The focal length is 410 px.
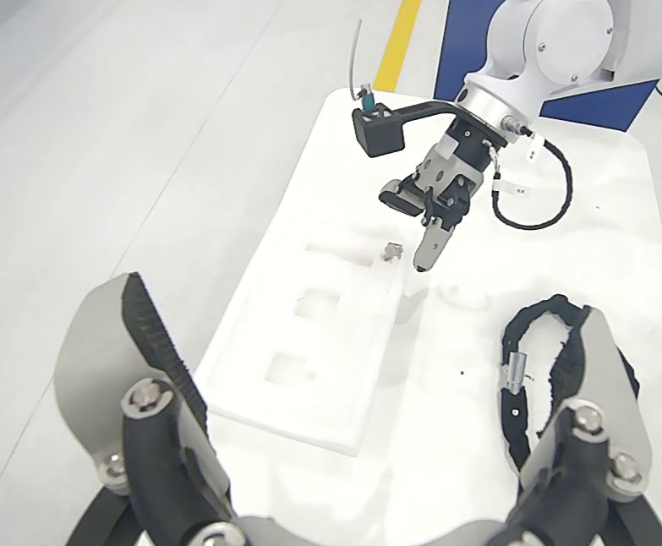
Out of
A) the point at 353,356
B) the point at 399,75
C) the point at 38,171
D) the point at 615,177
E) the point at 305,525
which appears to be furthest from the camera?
the point at 399,75

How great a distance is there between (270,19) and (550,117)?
1.76 metres

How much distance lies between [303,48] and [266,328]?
5.941ft

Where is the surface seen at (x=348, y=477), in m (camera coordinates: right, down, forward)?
(0.019, 0.221, 0.429)

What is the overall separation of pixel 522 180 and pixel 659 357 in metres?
0.34

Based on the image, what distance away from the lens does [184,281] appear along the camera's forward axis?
4.222 feet

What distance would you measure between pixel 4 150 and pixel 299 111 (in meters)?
1.17

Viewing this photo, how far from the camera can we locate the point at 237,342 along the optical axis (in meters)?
0.49

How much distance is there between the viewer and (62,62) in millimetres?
1969

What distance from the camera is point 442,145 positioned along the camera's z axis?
0.40 m

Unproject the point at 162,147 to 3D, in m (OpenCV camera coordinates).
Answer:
(-0.641, -0.479, 1.615)

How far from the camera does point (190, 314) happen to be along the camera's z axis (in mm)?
1223

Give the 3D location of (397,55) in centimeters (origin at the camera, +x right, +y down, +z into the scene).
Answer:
(30.8, -100.9, 187.3)

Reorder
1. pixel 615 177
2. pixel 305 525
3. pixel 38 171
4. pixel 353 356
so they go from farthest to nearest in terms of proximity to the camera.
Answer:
pixel 38 171 → pixel 615 177 → pixel 353 356 → pixel 305 525

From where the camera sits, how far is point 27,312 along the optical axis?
1254mm

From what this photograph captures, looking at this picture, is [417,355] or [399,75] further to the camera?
[399,75]

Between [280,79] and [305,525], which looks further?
[280,79]

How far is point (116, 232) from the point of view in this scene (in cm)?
140.0

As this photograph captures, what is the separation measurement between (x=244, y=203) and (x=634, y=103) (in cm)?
113.9

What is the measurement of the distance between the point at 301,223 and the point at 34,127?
171.8cm

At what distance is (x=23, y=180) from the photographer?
1562 mm

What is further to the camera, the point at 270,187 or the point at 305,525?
the point at 270,187

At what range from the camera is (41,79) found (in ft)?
6.25
